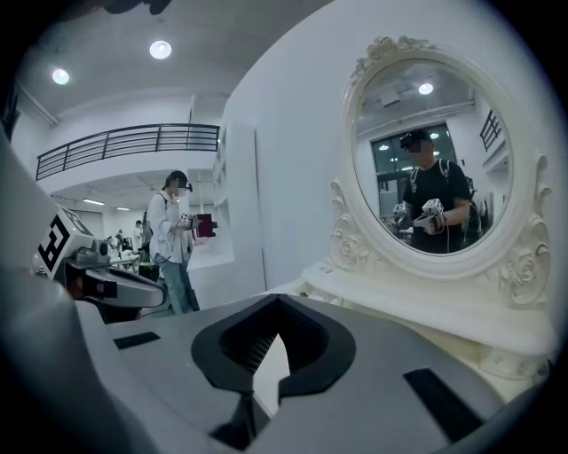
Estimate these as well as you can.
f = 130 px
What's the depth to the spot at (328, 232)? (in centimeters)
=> 52.5 cm
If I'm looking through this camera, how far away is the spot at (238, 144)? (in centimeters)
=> 94.9 cm
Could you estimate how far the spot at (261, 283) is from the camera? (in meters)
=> 1.119 m
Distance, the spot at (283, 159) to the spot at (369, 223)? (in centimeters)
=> 58.9 cm
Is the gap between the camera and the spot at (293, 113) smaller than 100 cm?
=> yep
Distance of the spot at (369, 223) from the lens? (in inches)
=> 14.0 in
